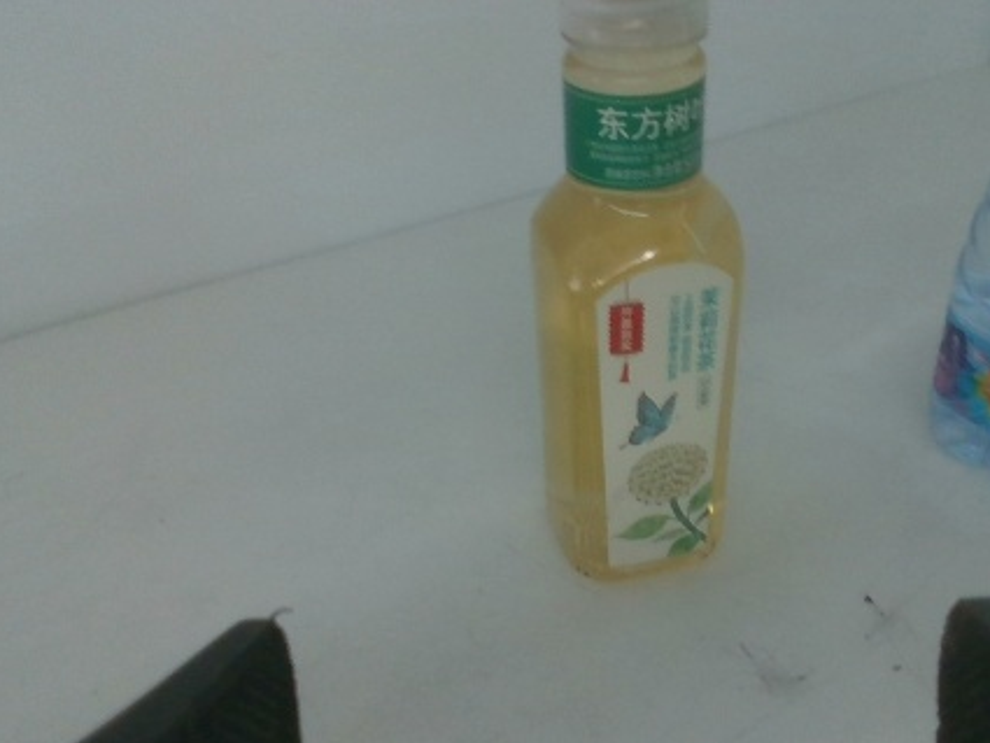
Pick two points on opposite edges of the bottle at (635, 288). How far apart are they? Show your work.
Real size ≈ 6.1 cm
Edges: (536, 288), (739, 288)
Apparent size = 739 − 536 = 203 px
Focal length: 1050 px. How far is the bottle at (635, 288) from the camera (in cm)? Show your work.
Distance from the camera = focal length × real size ÷ apparent size = 1050 × 6.1 ÷ 203 = 31.6 cm
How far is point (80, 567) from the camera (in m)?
0.406
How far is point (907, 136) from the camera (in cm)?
70.4
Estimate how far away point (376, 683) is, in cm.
35.6
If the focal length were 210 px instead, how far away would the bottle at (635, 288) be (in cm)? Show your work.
Distance from the camera = focal length × real size ÷ apparent size = 210 × 6.1 ÷ 203 = 6.3 cm
